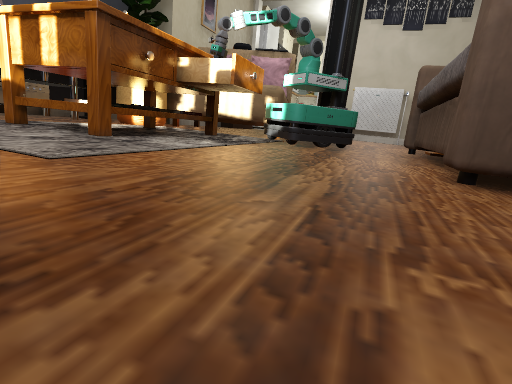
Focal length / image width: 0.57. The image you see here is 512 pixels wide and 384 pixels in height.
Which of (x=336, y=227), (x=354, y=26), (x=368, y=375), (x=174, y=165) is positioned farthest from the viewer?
(x=354, y=26)

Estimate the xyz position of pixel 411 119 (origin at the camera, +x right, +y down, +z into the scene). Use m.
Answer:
(1.126, -0.525, 2.153)

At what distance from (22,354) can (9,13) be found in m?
1.572

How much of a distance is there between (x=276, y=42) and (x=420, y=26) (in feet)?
7.803

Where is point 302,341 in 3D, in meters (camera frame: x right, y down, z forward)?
(0.026, 0.085, 0.168)

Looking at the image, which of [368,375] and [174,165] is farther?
[174,165]

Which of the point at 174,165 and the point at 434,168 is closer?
the point at 174,165

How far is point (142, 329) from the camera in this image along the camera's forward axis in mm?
165

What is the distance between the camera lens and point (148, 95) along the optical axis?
204.2cm

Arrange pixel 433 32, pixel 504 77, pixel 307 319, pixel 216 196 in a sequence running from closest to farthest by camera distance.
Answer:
pixel 307 319 < pixel 216 196 < pixel 504 77 < pixel 433 32

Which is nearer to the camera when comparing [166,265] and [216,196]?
[166,265]

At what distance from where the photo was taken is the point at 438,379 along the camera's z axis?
15.1 centimetres

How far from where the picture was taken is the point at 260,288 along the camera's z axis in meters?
0.218

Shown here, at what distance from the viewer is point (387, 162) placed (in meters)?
1.347

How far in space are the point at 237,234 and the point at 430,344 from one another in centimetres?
19.2

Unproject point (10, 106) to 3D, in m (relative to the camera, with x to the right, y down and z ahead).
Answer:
(-1.063, -0.370, 1.287)

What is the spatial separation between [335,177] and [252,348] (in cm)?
65.4

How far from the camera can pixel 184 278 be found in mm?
221

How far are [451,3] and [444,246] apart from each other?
15.893ft

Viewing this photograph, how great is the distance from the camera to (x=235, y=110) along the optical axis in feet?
8.695

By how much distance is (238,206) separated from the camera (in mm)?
421

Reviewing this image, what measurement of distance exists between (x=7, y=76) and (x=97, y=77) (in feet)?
1.681

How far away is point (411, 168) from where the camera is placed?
1.189 metres
